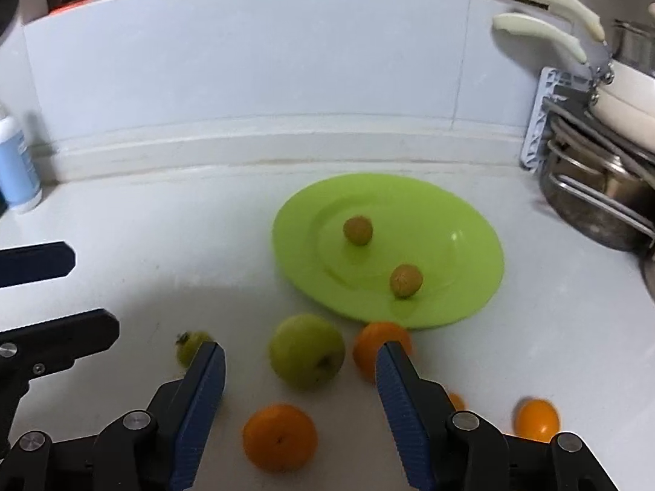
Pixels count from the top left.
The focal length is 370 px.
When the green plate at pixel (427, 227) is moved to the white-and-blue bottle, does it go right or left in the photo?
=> Left
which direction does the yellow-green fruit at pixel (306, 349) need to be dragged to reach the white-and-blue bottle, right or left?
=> Left
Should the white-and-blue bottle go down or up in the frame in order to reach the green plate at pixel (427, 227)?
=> Down
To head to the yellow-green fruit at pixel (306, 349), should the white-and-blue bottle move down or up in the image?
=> Down
